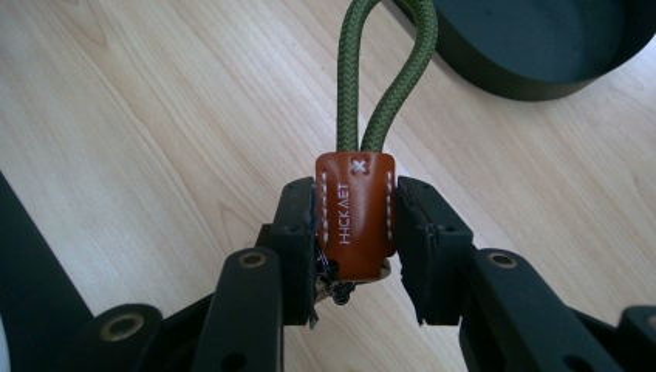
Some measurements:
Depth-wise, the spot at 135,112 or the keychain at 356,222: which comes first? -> the keychain at 356,222
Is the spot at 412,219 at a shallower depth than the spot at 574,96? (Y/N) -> Y
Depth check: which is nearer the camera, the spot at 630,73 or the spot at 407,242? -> the spot at 407,242
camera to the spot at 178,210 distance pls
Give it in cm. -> 21.5 centimetres
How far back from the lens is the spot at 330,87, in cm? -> 23.1 centimetres
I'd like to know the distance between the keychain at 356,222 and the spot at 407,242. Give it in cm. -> 1.5 centimetres
